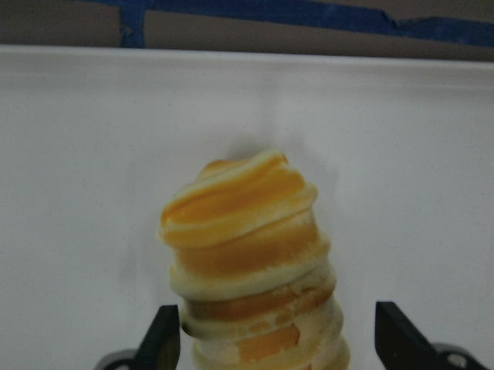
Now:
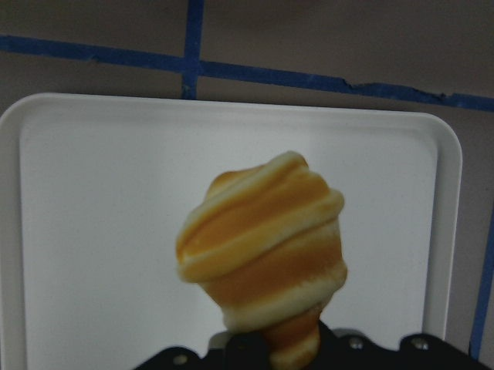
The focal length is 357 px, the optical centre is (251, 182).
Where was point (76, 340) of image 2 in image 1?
out of view
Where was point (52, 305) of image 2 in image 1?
out of view
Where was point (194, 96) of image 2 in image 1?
[142, 43]
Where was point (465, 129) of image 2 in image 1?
out of view
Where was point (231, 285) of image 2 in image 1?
moved
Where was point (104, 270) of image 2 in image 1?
[26, 306]
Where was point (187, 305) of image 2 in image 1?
hidden
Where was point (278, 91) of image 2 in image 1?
[276, 33]
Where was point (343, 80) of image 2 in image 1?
[383, 13]
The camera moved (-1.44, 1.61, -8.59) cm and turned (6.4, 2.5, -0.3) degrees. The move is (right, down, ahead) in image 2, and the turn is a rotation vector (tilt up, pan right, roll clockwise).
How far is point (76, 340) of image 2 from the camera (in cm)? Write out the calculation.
Match in image 1: out of view, so can't triangulate
Depth ≈ 24.4 cm
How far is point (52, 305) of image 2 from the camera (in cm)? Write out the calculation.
Match in image 1: out of view, so can't triangulate
Depth ≈ 24.0 cm
